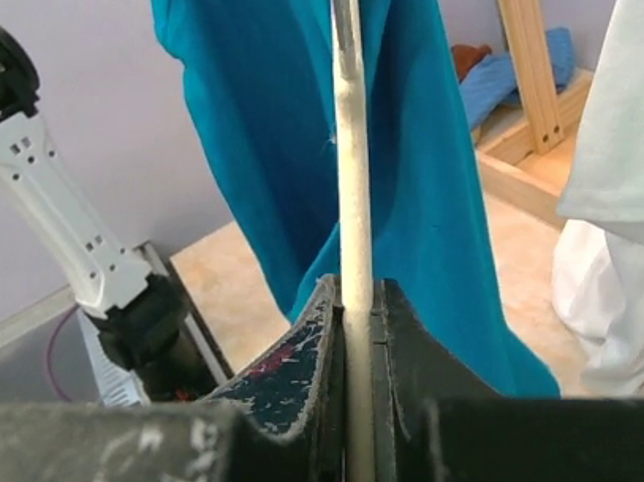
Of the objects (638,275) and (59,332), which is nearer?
(638,275)

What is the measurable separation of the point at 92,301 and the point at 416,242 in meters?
0.457

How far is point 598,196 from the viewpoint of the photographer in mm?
297

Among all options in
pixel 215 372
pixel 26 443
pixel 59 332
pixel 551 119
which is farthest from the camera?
pixel 59 332

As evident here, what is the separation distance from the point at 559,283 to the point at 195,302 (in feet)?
1.501

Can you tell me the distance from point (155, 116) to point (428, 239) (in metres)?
0.752

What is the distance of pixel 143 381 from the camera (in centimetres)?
67.3

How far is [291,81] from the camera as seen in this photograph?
225 mm

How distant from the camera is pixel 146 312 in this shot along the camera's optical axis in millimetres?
613

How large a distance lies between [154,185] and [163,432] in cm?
93.0

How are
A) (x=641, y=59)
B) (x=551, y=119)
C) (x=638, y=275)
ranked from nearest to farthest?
(x=641, y=59) < (x=638, y=275) < (x=551, y=119)

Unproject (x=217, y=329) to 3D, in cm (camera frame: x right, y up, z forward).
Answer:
(-12.5, -10.6, 77.4)

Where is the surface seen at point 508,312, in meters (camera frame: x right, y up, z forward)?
(0.196, -0.075, 0.641)

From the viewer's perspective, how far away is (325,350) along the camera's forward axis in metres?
0.097

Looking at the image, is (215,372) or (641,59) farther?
(215,372)

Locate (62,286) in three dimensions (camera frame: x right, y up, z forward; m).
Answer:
(-0.370, -0.064, 0.929)

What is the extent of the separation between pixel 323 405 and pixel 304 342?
2.3 centimetres

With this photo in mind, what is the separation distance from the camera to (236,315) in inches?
30.83

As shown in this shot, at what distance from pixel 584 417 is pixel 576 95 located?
904 millimetres

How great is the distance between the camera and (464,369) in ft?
0.288

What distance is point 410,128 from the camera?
7.43 inches

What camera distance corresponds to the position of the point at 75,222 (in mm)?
555

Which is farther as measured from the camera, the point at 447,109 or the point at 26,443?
the point at 447,109
